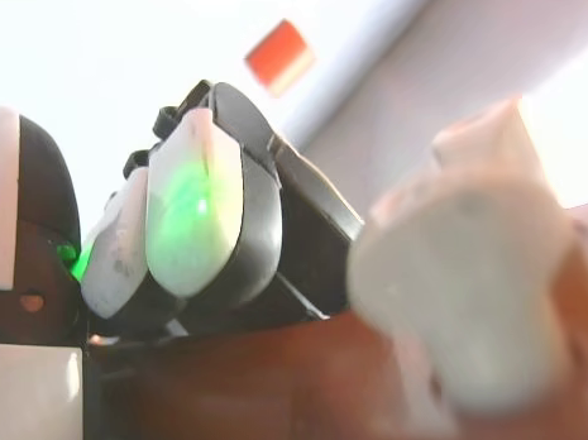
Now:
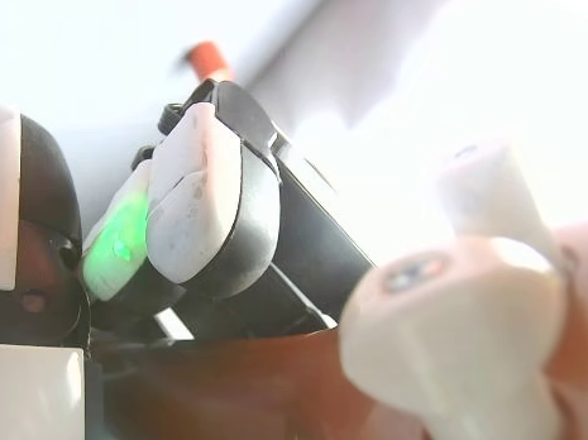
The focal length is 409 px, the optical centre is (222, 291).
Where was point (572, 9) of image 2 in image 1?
[581, 142]
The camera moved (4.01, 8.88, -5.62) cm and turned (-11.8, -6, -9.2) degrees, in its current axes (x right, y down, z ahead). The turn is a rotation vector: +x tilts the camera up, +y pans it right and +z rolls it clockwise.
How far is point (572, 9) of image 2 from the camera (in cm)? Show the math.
Match in image 1: (581, 142)
Lens distortion: too large to triangulate
Estimated depth ≈ 27.9 cm
